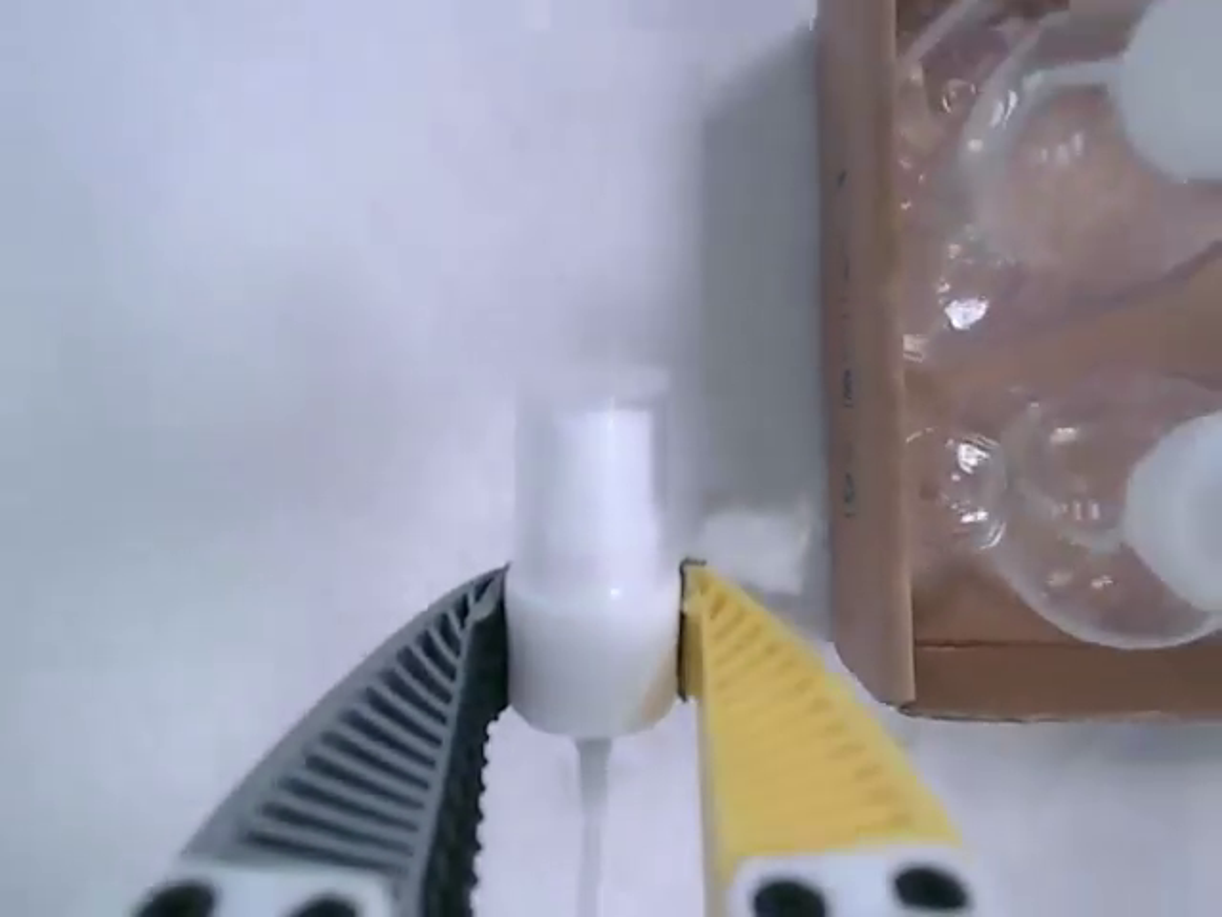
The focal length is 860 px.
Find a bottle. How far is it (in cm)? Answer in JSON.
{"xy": [1089, 505], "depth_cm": 19.8}
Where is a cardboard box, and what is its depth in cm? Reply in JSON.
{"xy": [957, 648], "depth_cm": 20.3}
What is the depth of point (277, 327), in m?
0.204
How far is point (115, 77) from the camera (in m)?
0.203
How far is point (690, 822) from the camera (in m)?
0.202
